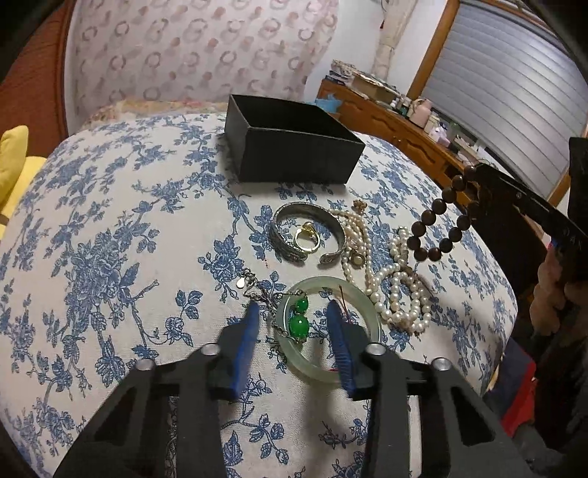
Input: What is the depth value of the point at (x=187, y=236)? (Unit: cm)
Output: 14.9 centimetres
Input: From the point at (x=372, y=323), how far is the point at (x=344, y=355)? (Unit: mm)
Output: 75 millimetres
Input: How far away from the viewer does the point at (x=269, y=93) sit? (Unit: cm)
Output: 175.3 centimetres
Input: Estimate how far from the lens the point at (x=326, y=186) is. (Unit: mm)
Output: 243 millimetres
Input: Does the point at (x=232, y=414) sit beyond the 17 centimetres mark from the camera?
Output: no
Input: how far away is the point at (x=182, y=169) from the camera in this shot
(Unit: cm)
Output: 19.6 centimetres
